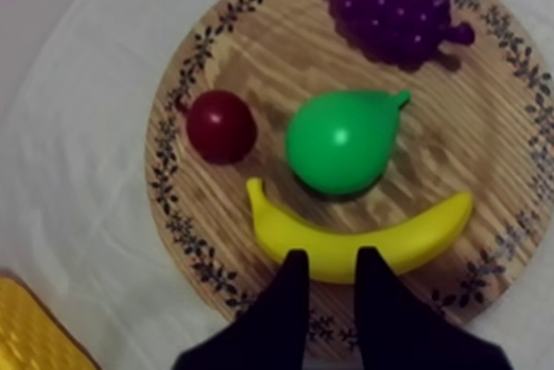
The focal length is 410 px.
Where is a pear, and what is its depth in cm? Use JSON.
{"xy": [340, 141], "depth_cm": 23.9}
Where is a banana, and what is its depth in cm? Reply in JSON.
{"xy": [410, 242], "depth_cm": 25.1}
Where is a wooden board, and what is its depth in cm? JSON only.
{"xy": [263, 50], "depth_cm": 32.9}
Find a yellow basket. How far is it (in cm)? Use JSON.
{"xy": [18, 341], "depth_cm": 24.7}
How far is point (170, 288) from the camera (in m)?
0.317
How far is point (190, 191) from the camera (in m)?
0.315
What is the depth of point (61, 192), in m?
0.359
